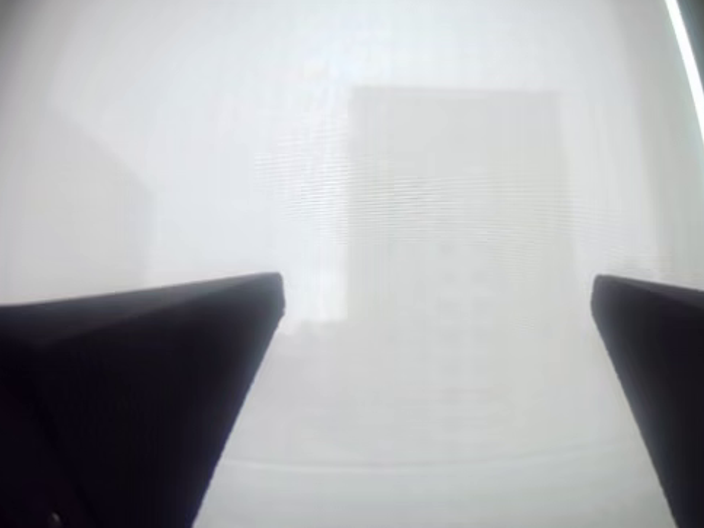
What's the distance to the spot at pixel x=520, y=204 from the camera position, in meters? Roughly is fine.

0.69 m.

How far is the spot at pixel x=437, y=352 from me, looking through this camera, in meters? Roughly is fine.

0.67 m.

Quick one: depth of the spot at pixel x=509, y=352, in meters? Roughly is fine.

0.66 m.

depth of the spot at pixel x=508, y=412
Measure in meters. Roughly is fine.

0.64 m.

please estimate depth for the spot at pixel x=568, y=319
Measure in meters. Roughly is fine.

0.66 m.

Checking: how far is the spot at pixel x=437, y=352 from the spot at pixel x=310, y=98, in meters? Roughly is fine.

0.42 m.

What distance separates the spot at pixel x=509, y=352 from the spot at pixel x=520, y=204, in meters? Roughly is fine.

0.22 m.

